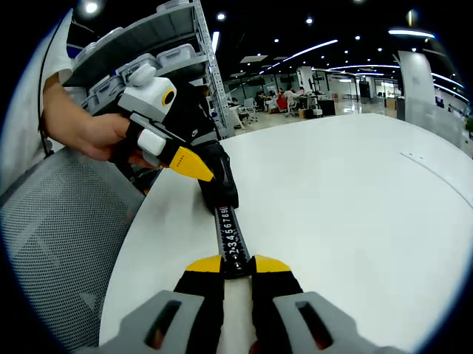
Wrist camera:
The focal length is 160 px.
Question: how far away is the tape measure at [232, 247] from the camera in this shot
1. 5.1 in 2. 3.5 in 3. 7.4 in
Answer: 1

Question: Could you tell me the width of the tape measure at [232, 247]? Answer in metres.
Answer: 0.023 m

